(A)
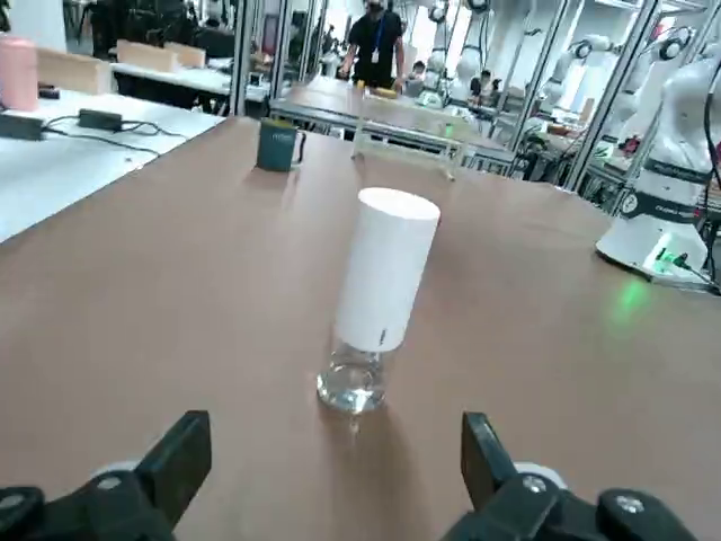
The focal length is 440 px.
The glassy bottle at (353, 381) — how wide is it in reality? around 0.056 m
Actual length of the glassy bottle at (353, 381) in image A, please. around 0.186 m
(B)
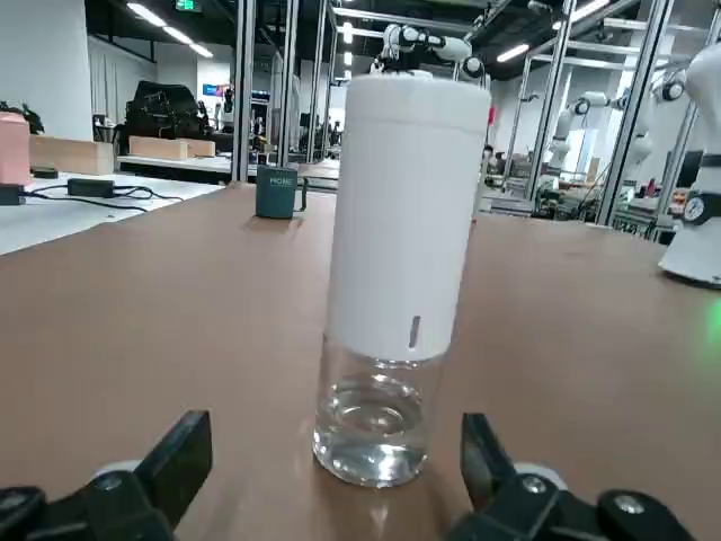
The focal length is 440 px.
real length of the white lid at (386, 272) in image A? around 0.124 m
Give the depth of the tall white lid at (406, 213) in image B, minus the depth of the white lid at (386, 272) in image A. -0.139 m
